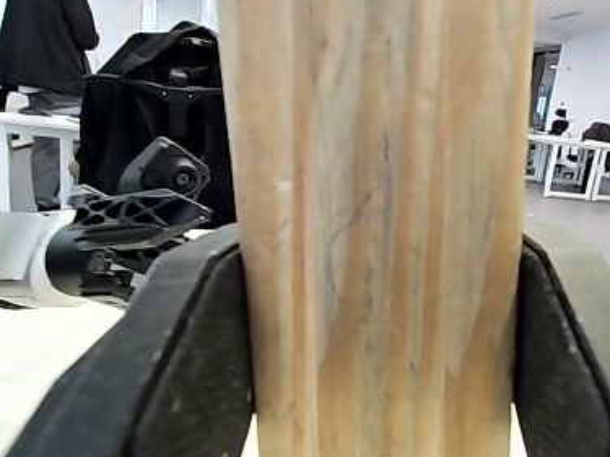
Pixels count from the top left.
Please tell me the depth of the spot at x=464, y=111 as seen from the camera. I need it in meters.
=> ~0.067 m
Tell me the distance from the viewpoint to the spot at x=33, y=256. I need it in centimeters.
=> ~34.2 cm
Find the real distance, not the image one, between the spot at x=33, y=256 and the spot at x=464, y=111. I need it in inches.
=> ~13.3 in
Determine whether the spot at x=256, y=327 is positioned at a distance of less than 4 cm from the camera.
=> no
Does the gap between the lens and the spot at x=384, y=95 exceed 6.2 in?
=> no
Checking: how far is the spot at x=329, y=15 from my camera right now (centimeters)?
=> ~6.9 cm
